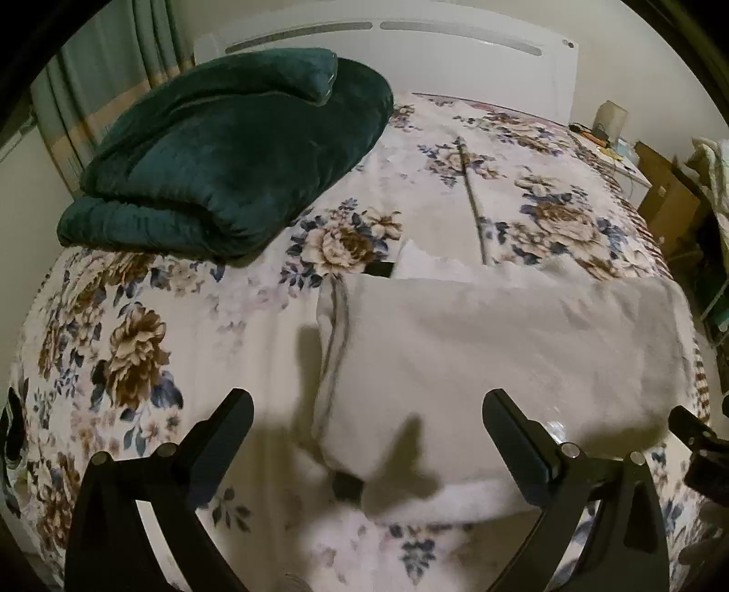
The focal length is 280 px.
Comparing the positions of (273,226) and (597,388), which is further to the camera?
(273,226)

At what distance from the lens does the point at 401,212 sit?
0.419 metres

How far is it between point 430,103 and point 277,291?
867 millimetres

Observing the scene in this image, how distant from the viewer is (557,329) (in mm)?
171

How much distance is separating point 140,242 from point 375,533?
54.0cm

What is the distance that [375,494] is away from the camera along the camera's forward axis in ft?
0.526

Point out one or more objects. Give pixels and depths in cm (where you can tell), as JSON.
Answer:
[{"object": "white garment", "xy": [501, 355], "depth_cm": 17.7}, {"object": "bed", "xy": [137, 318], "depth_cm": 31.0}, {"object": "headboard", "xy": [409, 49]}, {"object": "folded blanket", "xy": [227, 160], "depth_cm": 30.2}]

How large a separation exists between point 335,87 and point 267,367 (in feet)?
2.073

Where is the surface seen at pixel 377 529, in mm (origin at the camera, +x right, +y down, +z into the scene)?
(8, 197, 195)

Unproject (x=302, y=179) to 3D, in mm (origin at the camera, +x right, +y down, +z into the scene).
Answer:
(-97, -190, 377)

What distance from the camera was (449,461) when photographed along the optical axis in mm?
154

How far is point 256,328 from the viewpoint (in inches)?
12.05

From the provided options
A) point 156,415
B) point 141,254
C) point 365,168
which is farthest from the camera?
point 365,168

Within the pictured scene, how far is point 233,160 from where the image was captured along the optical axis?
30.5cm

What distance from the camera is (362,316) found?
195 millimetres

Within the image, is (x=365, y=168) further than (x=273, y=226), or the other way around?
(x=365, y=168)

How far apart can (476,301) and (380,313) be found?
73mm

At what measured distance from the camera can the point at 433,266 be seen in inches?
9.96
